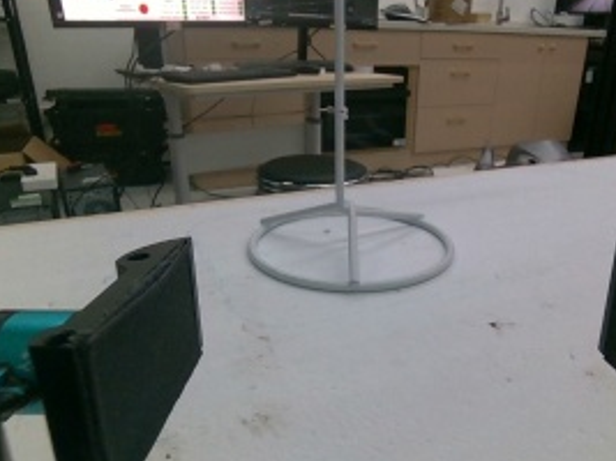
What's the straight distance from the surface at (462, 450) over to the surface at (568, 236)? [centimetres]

24.6 cm

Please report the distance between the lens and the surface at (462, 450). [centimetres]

17.5 cm

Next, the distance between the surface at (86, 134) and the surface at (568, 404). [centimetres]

269.0 cm

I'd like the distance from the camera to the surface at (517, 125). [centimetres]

278.5 cm

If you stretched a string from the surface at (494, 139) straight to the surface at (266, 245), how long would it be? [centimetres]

268.1 cm

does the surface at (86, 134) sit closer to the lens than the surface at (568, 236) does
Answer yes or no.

No

